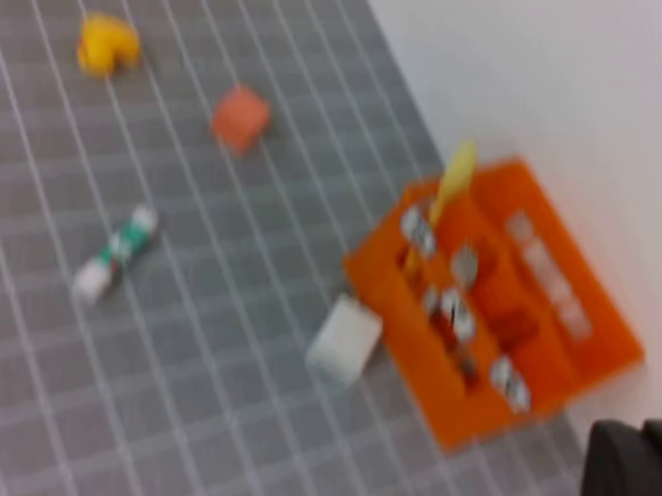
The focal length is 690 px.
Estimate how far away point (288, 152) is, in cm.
63.5
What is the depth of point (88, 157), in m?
0.549
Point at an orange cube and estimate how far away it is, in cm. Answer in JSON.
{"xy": [242, 114], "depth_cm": 61.8}
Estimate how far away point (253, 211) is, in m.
0.595
